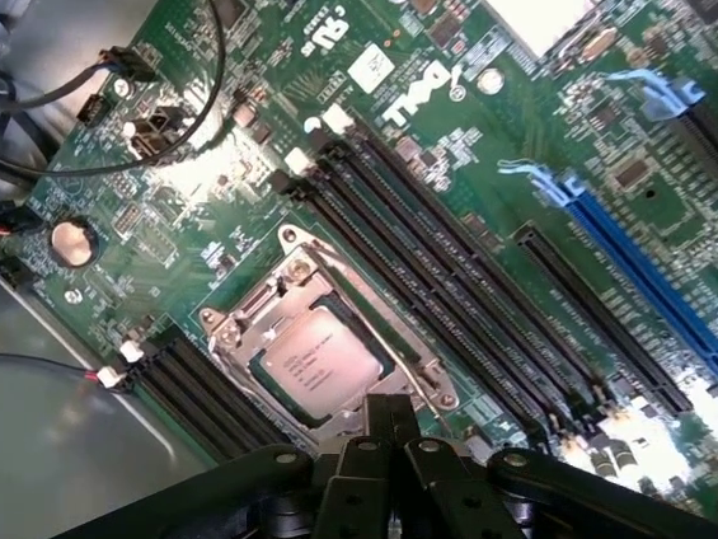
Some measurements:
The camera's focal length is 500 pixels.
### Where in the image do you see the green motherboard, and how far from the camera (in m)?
(184, 206), 0.211 metres

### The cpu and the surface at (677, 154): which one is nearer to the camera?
the surface at (677, 154)

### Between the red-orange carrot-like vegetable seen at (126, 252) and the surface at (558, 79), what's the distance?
not in the image

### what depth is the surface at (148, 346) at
0.212 metres

